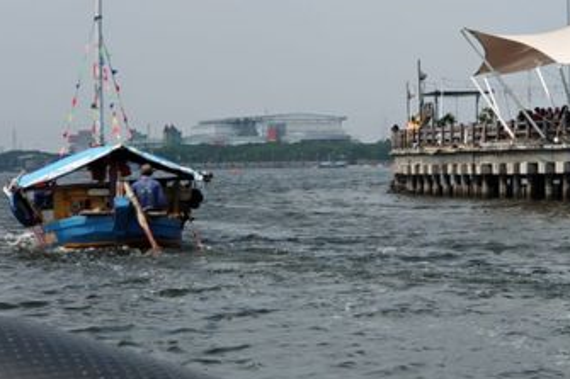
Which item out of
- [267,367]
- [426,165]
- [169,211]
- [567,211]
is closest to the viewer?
[267,367]

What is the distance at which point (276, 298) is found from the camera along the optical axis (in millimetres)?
17065

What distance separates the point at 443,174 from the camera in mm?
49269

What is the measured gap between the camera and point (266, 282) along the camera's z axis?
62.4 ft

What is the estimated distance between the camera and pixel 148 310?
1618cm

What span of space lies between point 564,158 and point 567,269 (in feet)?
67.7

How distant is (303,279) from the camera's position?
19.4 meters

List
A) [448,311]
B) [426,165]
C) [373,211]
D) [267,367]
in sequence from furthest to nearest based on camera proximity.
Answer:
[426,165]
[373,211]
[448,311]
[267,367]

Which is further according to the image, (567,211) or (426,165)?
(426,165)

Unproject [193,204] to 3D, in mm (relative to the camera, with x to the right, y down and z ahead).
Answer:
(-1920, 314, 27773)

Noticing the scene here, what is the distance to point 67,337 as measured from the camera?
4210 mm

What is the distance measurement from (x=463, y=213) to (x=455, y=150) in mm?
10726

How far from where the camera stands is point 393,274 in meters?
19.6

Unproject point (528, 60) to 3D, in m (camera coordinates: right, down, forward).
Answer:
(8.46, -4.49, 44.61)

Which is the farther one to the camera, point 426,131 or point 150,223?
point 426,131

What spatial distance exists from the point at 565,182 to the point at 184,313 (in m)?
26.3

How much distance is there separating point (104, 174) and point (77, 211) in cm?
314

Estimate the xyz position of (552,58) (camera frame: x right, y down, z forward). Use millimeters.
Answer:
(8827, -4320, 42290)

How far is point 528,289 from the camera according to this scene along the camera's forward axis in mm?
17024

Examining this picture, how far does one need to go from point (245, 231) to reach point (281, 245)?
5073 millimetres

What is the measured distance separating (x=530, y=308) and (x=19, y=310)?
623 centimetres

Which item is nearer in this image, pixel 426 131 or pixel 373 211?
pixel 373 211

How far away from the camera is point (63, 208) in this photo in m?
27.4
